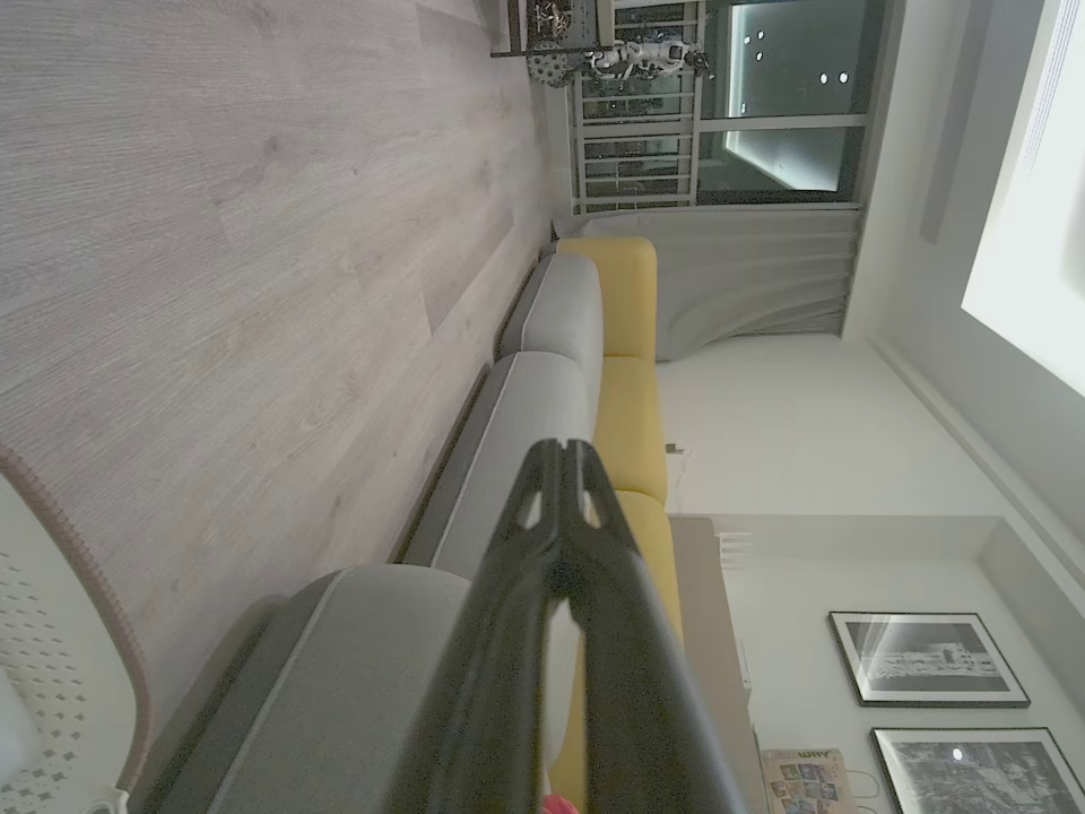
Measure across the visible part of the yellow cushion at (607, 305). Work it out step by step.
Physical size ≈ 64.4 cm
Edges: (607, 237), (607, 355)
Size in pixels = 355 − 237 = 118 px
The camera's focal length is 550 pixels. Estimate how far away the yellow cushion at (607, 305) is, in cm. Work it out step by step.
Distance from the camera = focal length × physical size ÷ size in pixels = 550 × 64.4 ÷ 118 = 300.2 cm
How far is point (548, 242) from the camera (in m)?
3.42
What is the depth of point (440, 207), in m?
1.47
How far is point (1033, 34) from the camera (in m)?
2.73
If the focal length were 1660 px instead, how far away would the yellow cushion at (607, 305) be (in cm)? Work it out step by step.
Distance from the camera = focal length × physical size ÷ size in pixels = 1660 × 64.4 ÷ 118 = 906.0 cm
